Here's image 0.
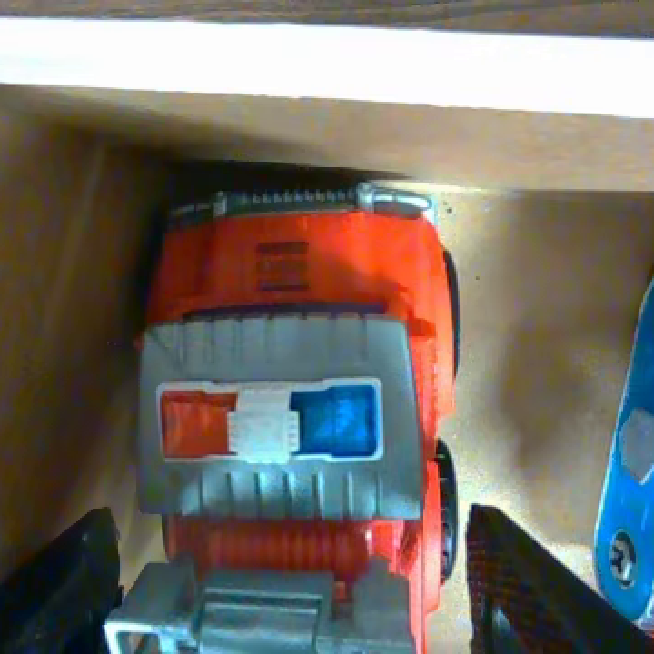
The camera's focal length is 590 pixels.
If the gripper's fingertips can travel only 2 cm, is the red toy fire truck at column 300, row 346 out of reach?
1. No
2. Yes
2

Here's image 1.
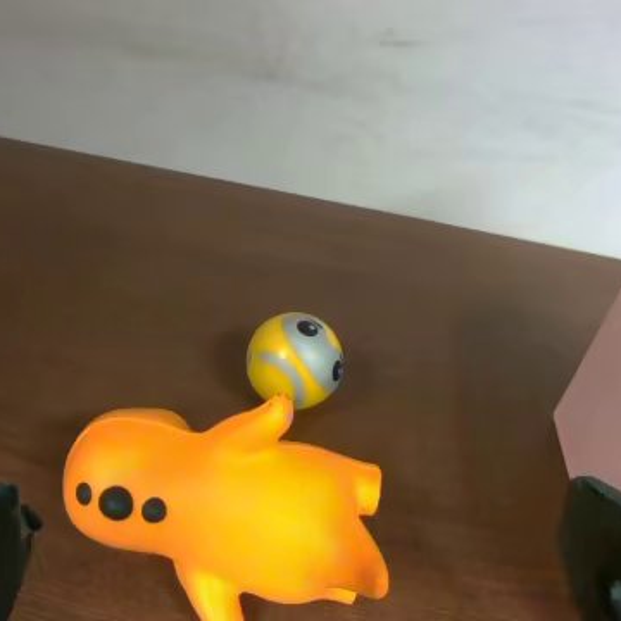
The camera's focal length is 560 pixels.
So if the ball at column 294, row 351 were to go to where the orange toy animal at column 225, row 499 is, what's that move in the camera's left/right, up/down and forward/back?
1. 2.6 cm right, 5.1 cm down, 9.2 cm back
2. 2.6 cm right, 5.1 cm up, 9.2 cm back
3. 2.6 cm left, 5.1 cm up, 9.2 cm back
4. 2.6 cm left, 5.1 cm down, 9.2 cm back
4

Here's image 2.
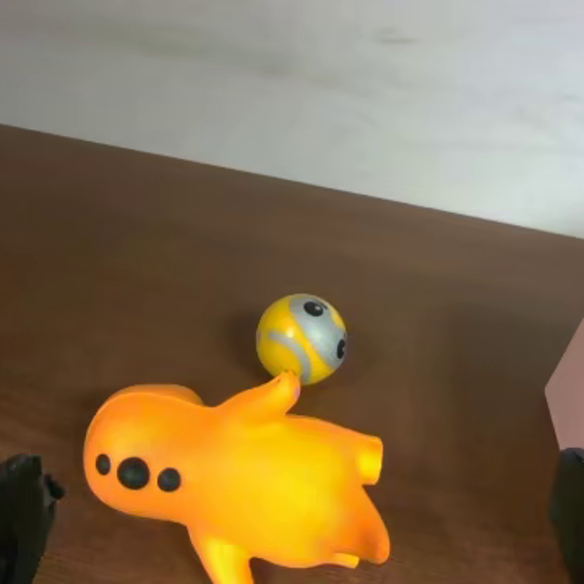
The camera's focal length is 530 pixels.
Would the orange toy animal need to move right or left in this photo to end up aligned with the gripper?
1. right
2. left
1

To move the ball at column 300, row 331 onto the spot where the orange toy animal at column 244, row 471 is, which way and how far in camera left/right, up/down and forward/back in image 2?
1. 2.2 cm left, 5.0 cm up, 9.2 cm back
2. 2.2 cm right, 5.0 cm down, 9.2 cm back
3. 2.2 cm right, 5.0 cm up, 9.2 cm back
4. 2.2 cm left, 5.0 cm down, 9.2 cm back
4

